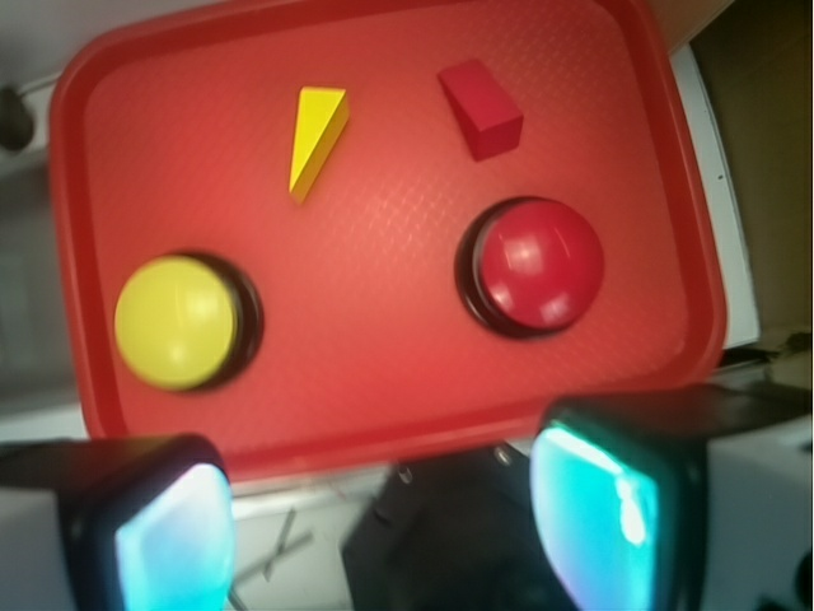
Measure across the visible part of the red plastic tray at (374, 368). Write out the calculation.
True size ≈ 40.5 cm
Edges: (62, 269), (696, 172)
Size in the image = √((696 − 62)² + (269 − 172)²) = 641 px
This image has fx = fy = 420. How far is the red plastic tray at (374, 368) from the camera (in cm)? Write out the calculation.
Depth = focal length × true size / size in the image = 420 × 40.5 / 641 = 26.5 cm
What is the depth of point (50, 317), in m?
0.268
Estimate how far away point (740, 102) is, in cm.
25.5
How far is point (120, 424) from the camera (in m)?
0.254
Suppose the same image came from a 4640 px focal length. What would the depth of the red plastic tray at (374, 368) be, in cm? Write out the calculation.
Depth = focal length × true size / size in the image = 4640 × 40.5 / 641 = 293.2 cm
